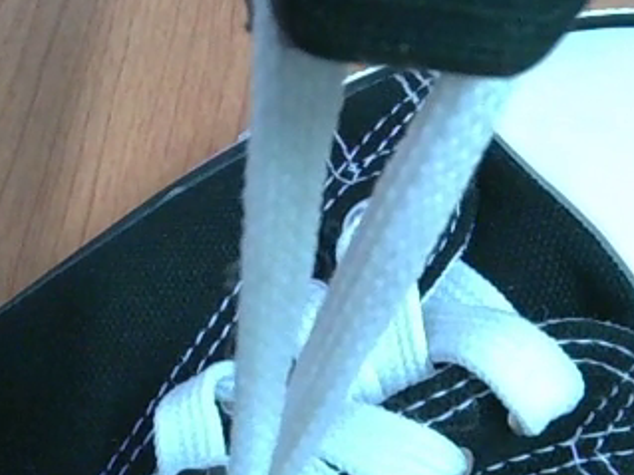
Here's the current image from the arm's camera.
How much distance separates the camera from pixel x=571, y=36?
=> The camera is 0.138 m from pixel x=571, y=36.
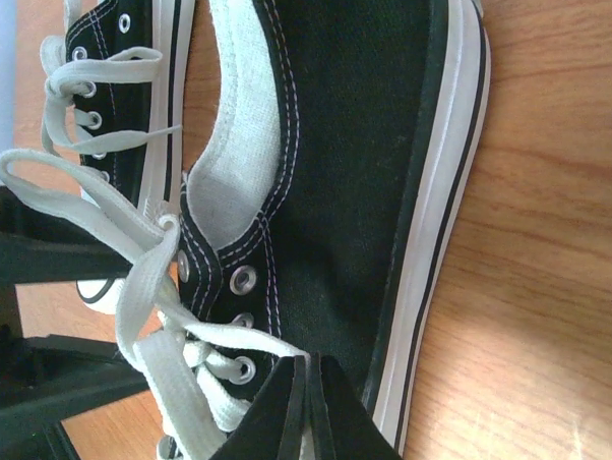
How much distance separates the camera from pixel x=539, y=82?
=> The camera is 0.104 m from pixel x=539, y=82.
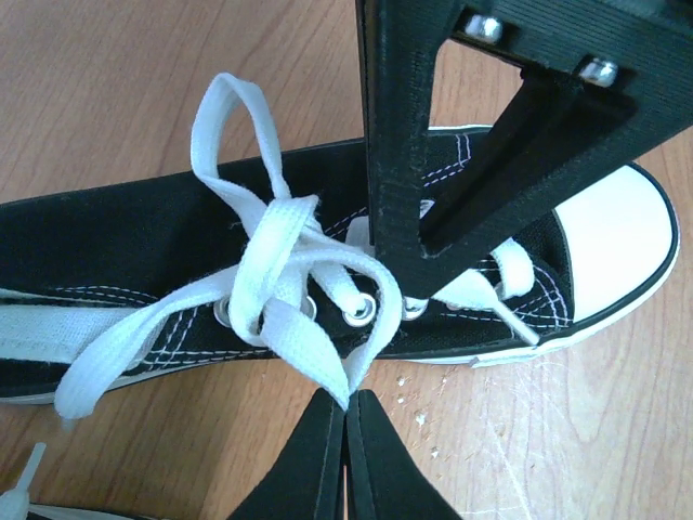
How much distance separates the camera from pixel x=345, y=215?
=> The camera is 0.144 m from pixel x=345, y=215.
